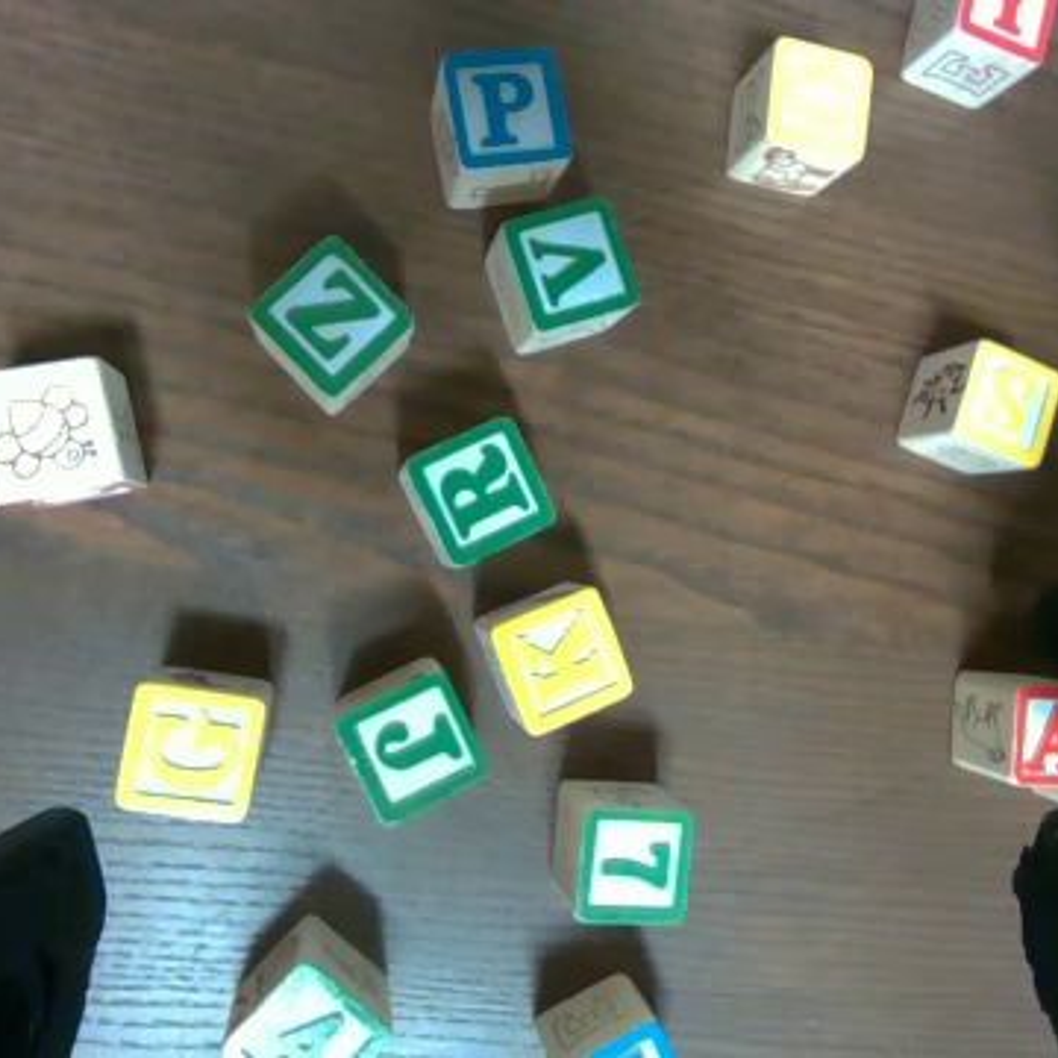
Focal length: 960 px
**Question:** To start with the leftmost of the two items in the image, which should the arm pick up, the yellow block located at (198, 715) or the green-lettered block located at (471, 480)?
**Answer:** The yellow block.

**Question:** Would a gripper nudging the yellow block located at (198, 715) straight to the image's vertical midline push it left or right?
**Answer:** Right.

**Question:** Reading the image line by line, starting at the top like a page of text, which of the yellow block located at (198, 715) or the green-lettered block located at (471, 480) comes later?
**Answer:** The yellow block.

